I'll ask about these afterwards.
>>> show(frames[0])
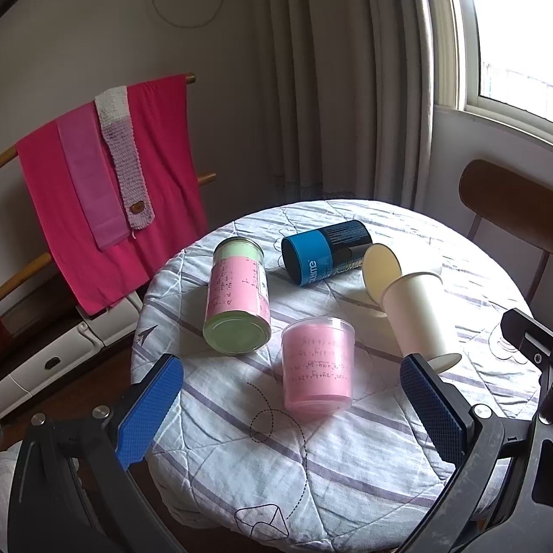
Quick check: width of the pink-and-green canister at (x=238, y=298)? roughly 6.3 centimetres
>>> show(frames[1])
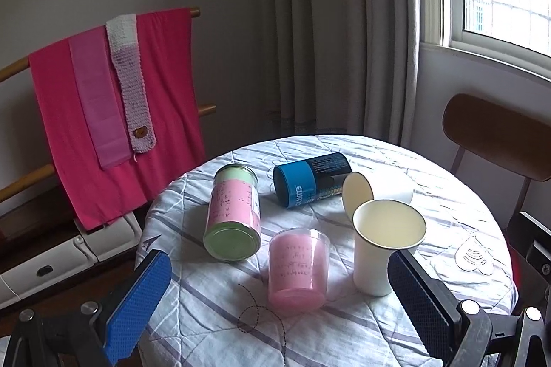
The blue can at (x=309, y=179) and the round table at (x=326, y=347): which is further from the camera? the blue can
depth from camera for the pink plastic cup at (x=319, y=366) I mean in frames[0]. roughly 19.0 centimetres
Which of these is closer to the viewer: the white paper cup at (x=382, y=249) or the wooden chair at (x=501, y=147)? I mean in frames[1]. the white paper cup
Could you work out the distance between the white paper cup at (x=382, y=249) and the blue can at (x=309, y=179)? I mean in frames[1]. roughly 18.0 centimetres
